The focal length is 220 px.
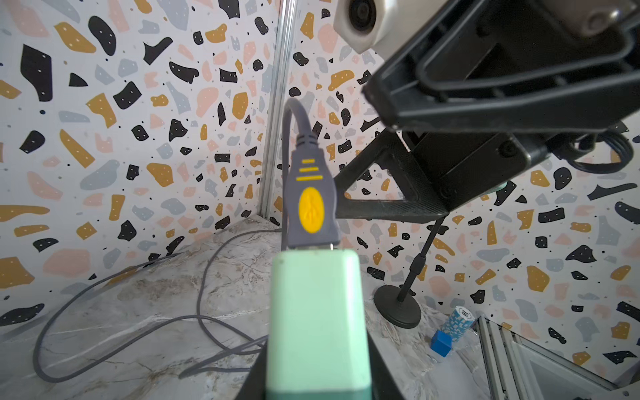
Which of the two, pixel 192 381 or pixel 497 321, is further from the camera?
pixel 497 321

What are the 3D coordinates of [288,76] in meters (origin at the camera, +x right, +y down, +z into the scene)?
(-0.083, -0.365, 0.663)

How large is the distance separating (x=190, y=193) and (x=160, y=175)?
0.282ft

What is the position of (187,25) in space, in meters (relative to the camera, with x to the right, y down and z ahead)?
(-0.240, -0.320, 0.419)

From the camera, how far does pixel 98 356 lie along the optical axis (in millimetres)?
336

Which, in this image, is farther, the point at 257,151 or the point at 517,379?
the point at 257,151

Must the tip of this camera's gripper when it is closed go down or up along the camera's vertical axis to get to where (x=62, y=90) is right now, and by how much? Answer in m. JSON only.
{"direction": "up", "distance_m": 0.206}

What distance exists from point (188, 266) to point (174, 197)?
0.499 feet

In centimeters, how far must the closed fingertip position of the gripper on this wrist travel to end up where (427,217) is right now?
8.9

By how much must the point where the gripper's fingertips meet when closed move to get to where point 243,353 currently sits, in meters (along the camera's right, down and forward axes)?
(-0.125, 0.181, 0.288)

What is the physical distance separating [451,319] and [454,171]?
0.513 meters

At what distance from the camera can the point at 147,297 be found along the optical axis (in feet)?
1.422

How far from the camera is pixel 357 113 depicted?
621 millimetres

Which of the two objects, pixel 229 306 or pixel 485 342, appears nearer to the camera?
pixel 229 306

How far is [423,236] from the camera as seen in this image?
2.072 feet

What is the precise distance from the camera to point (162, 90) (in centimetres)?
42.0

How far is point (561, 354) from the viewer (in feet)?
1.871

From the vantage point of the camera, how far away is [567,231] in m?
0.502

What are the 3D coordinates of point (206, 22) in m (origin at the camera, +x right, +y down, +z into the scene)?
(-0.218, -0.345, 0.444)

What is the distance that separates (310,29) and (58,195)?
2.081 ft

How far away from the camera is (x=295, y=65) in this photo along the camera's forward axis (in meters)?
0.648

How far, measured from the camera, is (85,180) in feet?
1.209

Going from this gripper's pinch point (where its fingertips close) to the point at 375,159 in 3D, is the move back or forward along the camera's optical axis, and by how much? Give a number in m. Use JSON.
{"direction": "forward", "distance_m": 0.045}

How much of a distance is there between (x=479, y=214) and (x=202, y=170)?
696mm

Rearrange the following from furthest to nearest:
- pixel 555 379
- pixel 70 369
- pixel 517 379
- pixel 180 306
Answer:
pixel 555 379
pixel 517 379
pixel 180 306
pixel 70 369

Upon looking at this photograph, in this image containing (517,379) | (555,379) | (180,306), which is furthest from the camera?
(555,379)

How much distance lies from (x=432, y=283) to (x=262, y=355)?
695mm
